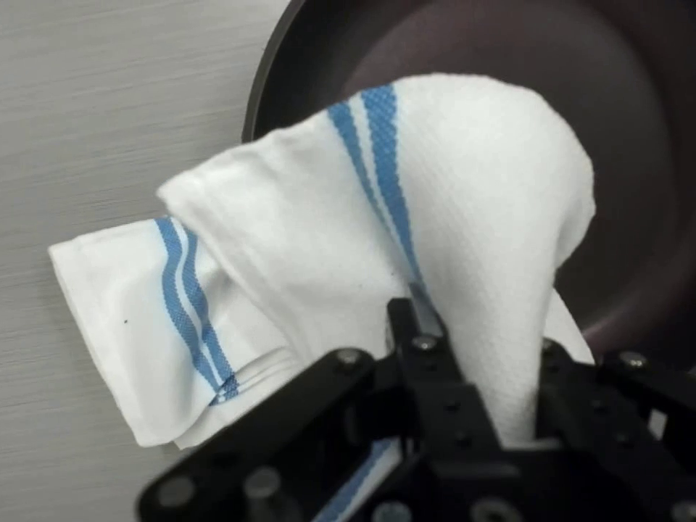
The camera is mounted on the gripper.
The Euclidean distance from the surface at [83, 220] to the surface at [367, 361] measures 30.9 cm.
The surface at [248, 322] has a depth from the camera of 34.7 cm.
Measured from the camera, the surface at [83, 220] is 36.2 cm away.
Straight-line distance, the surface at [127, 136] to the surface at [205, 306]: 12.4 cm.
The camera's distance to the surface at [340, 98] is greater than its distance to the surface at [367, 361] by 21.6 cm.
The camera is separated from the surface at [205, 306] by 33.9 cm.
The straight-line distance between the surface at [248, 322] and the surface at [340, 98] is 15.5 cm.
